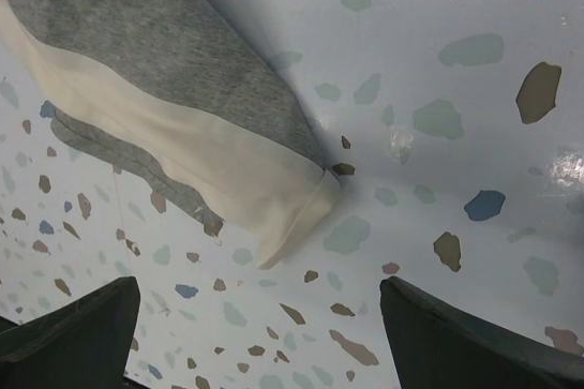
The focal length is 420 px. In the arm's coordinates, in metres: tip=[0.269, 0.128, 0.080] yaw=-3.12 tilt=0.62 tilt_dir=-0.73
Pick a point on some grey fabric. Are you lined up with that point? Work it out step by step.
Grey fabric: pixel (141, 21)
Spot straight below the gripper: (313, 225)
Error right in the image ~ -0.069 m
Error up in the image ~ 0.084 m
Image right, in the arm's axes = (cos(yaw), sin(yaw)) = (cos(-3.12), sin(-3.12)) = (-1.000, -0.022)
Image up, in the arm's axes = (-sin(yaw), cos(yaw)) = (0.022, -1.000)
Move = error right * image right + error up * image up = -0.069 * (-1.000, -0.022) + 0.084 * (0.022, -1.000) = (0.071, -0.082) m
Goal = tip + move = (0.269, 0.128) + (0.071, -0.082) = (0.340, 0.046) m
Length of the move = sqrt(0.071**2 + (-0.082)**2) = 0.108 m
Lined up (within 0.02 m)? 0.108 >= 0.02, so no
